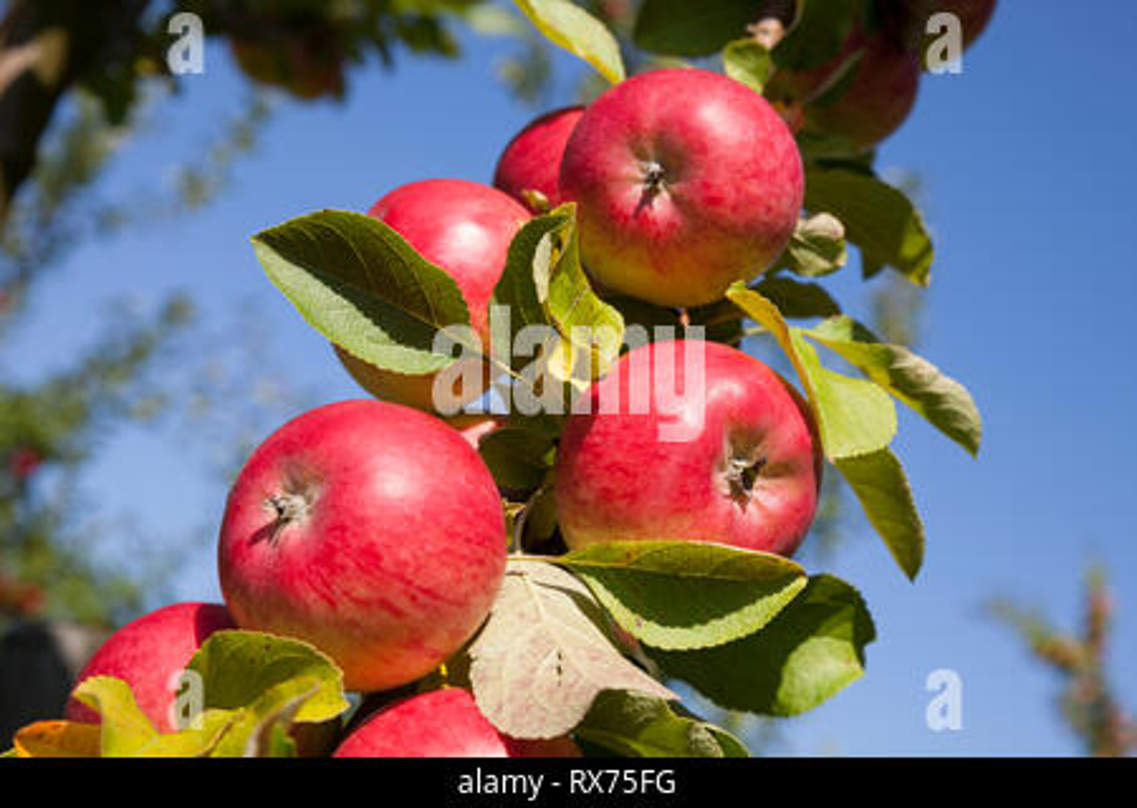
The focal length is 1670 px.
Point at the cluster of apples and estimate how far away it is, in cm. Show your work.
Location: (423, 483)
Edge pixels: (165, 725), (792, 135)
Apparent span = sqrt((792 - 165)**2 + (725 - 135)**2) = 861 px
Real span ~ 23.0 cm
Distance from the camera = focal length * real span / apparent span = 1670 * 23.0 / 861 = 44.6 cm
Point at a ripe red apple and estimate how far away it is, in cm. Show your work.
Location: (365, 539)
Edge pixels: (233, 486), (493, 594)
Apparent span = sqrt((493 - 233)**2 + (594 - 486)**2) = 282 px
Real span ~ 7.1 cm
Distance from the camera = focal length * real span / apparent span = 1670 * 7.1 / 282 = 42.0 cm
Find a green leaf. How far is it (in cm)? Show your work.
Location: (685, 589)
Edge pixels: (557, 561), (792, 597)
Apparent span = sqrt((792 - 557)**2 + (597 - 561)**2) = 238 px
Real span ~ 6.1 cm
Distance from the camera = focal length * real span / apparent span = 1670 * 6.1 / 238 = 42.8 cm
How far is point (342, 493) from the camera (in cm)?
41.9
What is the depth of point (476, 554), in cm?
42.3
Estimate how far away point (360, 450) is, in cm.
42.3
